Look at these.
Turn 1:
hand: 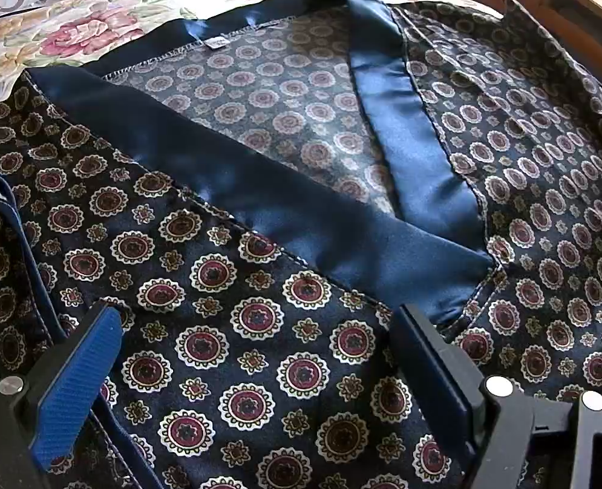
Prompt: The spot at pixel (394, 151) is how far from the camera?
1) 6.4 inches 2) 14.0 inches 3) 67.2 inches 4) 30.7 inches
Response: 1) 6.4 inches

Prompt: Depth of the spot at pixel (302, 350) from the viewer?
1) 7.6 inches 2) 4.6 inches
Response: 2) 4.6 inches

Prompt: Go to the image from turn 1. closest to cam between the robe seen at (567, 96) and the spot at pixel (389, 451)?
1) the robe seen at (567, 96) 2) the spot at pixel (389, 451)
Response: 2) the spot at pixel (389, 451)

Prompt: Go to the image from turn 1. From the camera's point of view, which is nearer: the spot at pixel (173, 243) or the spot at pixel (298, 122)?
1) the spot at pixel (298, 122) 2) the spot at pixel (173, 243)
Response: 2) the spot at pixel (173, 243)

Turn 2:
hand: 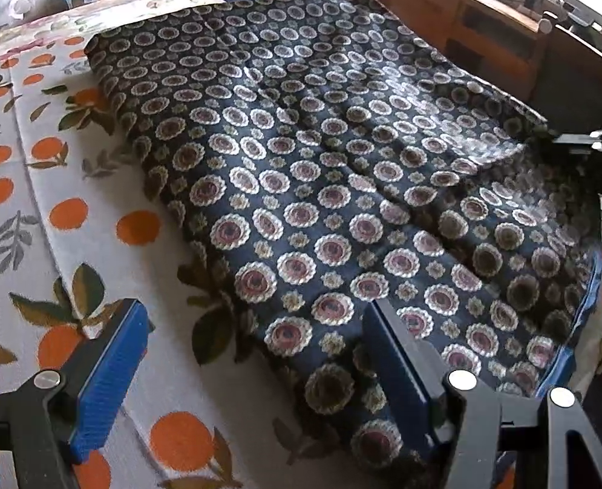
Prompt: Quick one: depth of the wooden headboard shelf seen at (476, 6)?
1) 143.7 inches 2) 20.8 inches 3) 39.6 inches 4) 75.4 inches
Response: 3) 39.6 inches

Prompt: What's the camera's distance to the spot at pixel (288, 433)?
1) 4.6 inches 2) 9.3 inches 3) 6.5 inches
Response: 1) 4.6 inches

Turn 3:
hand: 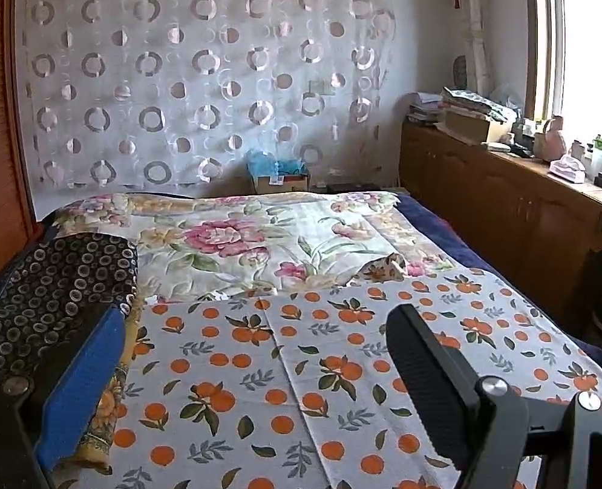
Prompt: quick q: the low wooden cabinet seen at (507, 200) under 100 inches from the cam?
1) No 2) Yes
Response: 2) Yes

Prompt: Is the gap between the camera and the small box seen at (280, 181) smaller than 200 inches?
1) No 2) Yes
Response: 2) Yes

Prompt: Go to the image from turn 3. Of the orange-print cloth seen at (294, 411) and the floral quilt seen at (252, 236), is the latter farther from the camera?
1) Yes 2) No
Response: 1) Yes

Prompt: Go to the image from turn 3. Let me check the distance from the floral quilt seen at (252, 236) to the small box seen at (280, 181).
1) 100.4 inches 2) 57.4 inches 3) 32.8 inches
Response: 3) 32.8 inches

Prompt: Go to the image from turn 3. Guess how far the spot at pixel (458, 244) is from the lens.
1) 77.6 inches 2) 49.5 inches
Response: 2) 49.5 inches

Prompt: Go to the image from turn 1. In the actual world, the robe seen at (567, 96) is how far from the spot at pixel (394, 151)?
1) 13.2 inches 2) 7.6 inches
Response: 2) 7.6 inches

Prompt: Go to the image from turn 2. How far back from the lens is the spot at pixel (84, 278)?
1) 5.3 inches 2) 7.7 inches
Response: 1) 5.3 inches

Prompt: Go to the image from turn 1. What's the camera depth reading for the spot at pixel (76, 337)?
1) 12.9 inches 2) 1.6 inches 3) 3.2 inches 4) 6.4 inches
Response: 3) 3.2 inches

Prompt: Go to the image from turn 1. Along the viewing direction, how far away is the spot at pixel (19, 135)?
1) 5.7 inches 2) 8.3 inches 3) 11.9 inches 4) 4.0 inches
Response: 1) 5.7 inches

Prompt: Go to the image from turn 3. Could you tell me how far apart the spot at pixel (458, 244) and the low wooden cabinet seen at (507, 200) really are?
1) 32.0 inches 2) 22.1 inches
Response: 2) 22.1 inches

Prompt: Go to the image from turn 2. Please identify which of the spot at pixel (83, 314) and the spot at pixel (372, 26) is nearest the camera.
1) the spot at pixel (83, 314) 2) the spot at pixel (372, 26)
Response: 1) the spot at pixel (83, 314)

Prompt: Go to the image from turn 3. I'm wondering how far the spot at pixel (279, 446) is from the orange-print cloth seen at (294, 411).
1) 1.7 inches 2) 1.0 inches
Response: 1) 1.7 inches

